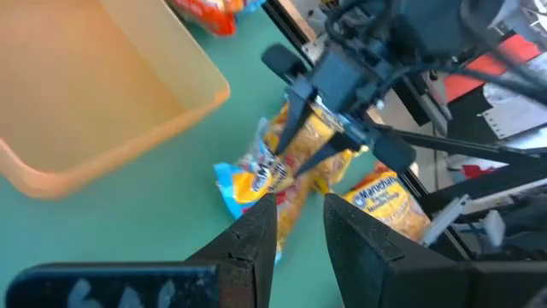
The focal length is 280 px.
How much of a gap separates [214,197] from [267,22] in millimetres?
387

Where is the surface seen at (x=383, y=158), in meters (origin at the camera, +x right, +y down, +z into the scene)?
(0.101, 0.002, 0.260)

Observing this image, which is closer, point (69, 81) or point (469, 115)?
point (69, 81)

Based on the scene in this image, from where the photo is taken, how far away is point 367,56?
0.249 meters

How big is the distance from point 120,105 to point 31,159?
87mm

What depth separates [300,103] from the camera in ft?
0.930

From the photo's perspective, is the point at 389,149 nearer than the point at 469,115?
Yes

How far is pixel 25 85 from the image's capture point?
21.8cm

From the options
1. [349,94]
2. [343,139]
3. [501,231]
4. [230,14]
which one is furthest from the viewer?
[501,231]

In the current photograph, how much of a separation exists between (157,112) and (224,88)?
76 mm

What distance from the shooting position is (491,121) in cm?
348.8

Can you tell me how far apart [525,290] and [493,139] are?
4352mm

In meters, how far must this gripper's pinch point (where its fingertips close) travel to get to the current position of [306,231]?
0.260

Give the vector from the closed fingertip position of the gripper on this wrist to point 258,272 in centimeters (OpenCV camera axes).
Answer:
(-1.4, 0.8, -4.6)

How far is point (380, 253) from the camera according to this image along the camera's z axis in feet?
0.203

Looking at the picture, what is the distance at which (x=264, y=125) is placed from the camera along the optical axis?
0.380 meters

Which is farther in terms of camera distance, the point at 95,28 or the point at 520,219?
the point at 520,219

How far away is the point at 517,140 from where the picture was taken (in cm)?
326.3

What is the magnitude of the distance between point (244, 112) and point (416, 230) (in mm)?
319

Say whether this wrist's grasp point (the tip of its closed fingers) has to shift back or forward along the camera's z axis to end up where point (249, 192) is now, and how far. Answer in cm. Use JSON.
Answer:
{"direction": "forward", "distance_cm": 16.7}

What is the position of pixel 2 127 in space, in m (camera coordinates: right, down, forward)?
(-0.197, -0.021, 0.198)

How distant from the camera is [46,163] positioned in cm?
20.5

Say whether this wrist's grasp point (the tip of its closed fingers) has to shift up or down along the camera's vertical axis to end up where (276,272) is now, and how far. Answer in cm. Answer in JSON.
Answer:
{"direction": "down", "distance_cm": 10.6}

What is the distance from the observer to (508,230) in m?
1.307

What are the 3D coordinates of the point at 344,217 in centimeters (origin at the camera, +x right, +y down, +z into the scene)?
(2.0, 1.8, 8.2)

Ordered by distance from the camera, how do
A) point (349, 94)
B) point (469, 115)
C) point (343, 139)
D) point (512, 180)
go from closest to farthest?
1. point (349, 94)
2. point (343, 139)
3. point (512, 180)
4. point (469, 115)
